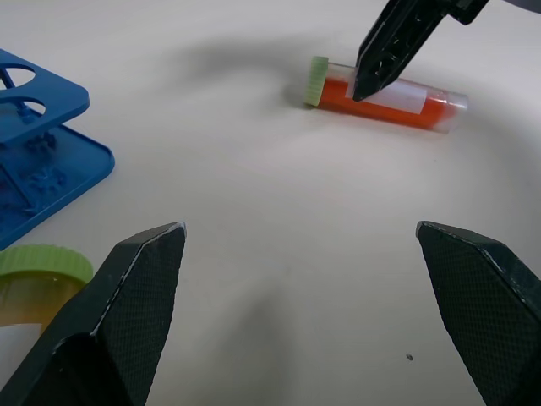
From this vantage point, how far off is the spot at pixel (50, 153) (cm)?
18.8
What's the range from the camera to the spot at pixel (20, 350) (cm)?
10.2
Which is further into the scene, the spot at pixel (375, 89) or the spot at pixel (272, 298)?
spot at pixel (375, 89)
5 centimeters — is the spot at pixel (299, 372) closer than that to the camera? Return a boolean.
false
